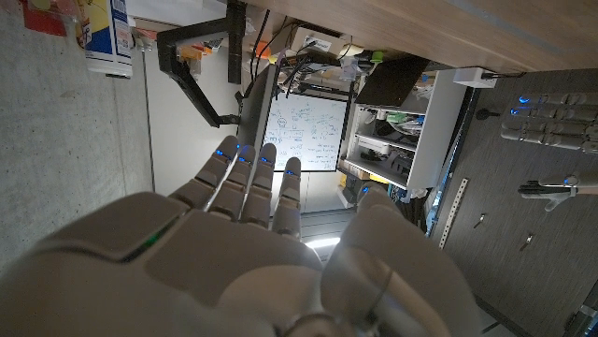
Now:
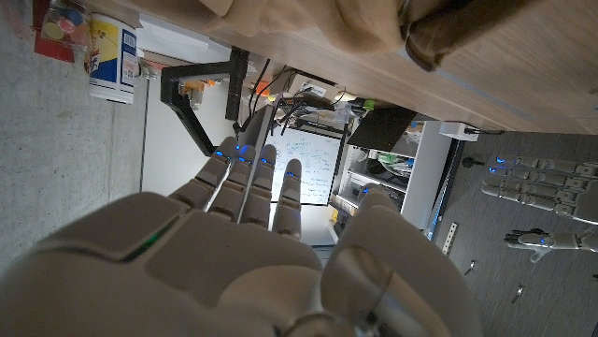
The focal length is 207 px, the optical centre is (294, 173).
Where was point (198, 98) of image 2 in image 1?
[197, 69]
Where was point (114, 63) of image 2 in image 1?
[107, 32]
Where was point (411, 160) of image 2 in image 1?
[421, 117]
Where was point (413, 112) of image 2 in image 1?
[425, 61]
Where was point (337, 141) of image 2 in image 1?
[343, 104]
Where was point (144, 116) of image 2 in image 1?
[145, 93]
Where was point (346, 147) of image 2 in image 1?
[352, 109]
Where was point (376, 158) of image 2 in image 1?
[384, 119]
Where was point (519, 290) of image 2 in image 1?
[529, 238]
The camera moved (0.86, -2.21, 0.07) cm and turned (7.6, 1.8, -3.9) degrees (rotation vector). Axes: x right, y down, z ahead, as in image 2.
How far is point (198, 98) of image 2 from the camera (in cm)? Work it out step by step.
Same point in image 1: (197, 69)
Lens distortion: small, but non-square pixels can throw off triangulation
Estimated depth: about 137.4 cm
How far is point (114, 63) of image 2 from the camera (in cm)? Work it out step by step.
Same point in image 1: (107, 32)
Lens distortion: small, but non-square pixels can throw off triangulation
Estimated depth: about 59.8 cm
